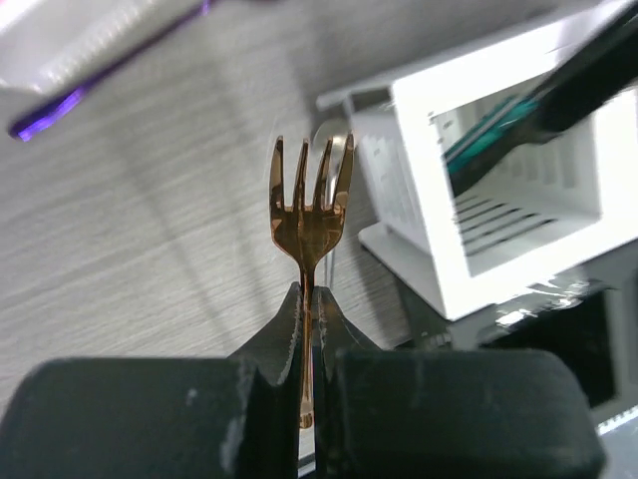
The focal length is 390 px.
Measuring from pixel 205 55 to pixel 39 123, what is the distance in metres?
0.106

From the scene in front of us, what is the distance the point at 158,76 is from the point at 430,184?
0.595 feet

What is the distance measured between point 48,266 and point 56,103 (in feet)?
0.339

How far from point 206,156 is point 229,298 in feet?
0.337

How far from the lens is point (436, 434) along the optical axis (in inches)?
1.17

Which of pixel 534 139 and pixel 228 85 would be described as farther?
pixel 228 85

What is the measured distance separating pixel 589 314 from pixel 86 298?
309 millimetres

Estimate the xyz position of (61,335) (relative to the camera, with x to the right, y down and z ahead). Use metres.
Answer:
(-0.178, 0.065, 0.267)

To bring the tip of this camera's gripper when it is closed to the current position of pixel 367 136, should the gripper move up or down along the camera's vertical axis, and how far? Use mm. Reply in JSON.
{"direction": "up", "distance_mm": 78}

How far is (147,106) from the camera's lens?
0.239m

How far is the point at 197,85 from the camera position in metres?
0.242

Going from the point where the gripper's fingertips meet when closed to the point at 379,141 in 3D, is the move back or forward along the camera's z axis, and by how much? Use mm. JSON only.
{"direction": "forward", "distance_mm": 55}

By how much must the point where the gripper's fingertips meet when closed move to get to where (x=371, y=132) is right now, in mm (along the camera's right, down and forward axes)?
(31, -77, 63)

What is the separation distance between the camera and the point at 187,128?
24.8 cm

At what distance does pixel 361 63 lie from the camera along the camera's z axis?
10.23 inches

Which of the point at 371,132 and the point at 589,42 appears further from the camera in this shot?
the point at 371,132

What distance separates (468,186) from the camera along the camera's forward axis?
0.723 ft

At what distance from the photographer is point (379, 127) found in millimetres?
195

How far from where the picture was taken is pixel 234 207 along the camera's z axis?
269 mm

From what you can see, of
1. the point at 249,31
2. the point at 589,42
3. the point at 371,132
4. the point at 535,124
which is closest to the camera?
the point at 589,42

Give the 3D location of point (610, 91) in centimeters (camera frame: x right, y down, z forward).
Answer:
(11.4, -5.9, 15.2)

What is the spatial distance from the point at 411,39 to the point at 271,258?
17.9 cm

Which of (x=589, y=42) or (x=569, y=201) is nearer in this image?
(x=589, y=42)

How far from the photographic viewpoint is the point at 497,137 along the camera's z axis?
0.187 meters

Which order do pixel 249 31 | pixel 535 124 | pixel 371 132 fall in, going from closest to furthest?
pixel 535 124
pixel 371 132
pixel 249 31

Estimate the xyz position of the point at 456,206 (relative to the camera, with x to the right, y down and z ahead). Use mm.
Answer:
(88, -23, 252)

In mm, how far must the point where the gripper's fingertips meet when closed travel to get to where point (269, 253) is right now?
139
